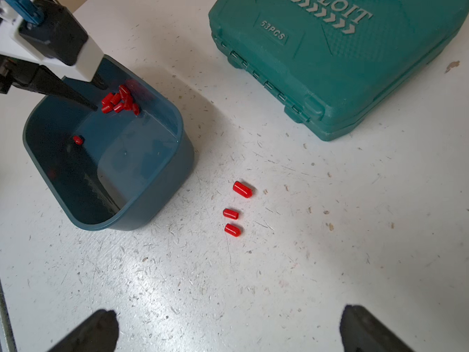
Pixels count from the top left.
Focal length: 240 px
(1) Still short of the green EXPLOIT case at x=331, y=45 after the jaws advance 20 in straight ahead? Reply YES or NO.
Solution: NO.
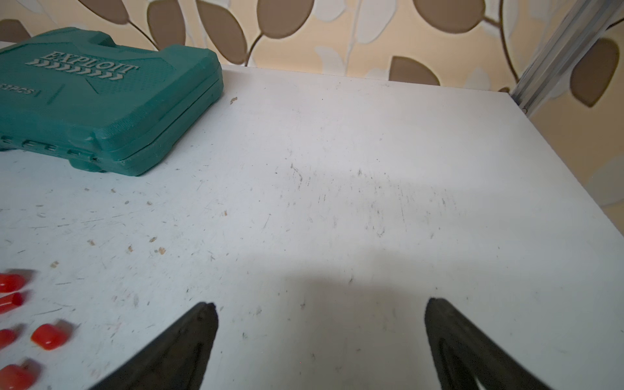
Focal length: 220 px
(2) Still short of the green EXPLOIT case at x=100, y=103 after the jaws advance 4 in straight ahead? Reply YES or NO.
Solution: YES.
